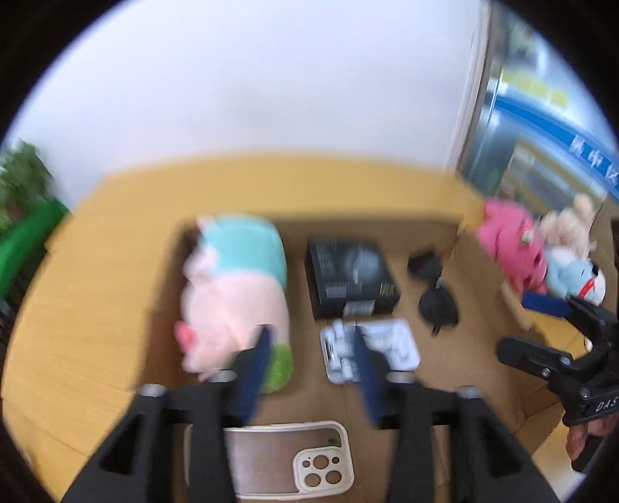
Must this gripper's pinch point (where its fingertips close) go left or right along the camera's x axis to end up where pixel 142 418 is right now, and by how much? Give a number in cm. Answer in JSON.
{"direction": "left", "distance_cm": 5.4}

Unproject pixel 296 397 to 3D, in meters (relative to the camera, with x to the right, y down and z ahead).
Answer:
(-0.014, 0.128, 0.211)

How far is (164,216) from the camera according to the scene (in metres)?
0.411

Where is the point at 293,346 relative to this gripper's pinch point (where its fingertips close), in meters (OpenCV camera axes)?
(-0.019, 0.051, 0.121)

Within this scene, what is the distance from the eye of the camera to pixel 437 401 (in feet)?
0.206

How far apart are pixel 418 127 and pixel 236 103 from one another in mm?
628

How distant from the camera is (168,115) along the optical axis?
523 millimetres

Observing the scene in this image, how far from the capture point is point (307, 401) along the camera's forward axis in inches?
8.25

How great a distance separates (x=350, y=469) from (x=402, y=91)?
3.036ft

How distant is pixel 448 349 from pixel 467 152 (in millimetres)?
889

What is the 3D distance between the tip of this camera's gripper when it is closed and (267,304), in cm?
7.3

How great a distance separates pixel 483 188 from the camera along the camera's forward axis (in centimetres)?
76.2

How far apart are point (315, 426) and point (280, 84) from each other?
0.777 meters

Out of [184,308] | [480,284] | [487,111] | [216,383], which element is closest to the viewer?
[216,383]

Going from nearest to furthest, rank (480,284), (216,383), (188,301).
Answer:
(216,383) < (188,301) < (480,284)

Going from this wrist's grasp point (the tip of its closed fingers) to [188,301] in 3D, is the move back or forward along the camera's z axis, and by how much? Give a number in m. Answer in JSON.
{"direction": "forward", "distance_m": 0.059}

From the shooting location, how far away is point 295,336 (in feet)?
0.858

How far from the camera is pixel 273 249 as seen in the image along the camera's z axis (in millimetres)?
238

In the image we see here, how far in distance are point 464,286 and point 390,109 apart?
63.4 cm

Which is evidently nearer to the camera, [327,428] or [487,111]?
[327,428]

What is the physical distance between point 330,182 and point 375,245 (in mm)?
307

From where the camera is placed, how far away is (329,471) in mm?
157

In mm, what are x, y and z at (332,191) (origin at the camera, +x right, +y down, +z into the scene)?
(49, -177, 534)

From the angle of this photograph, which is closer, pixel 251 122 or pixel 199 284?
pixel 199 284

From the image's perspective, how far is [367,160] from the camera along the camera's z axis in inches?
29.32

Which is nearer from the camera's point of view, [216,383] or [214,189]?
[216,383]

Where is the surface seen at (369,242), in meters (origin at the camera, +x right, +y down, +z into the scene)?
(0.082, -0.037, 0.330)
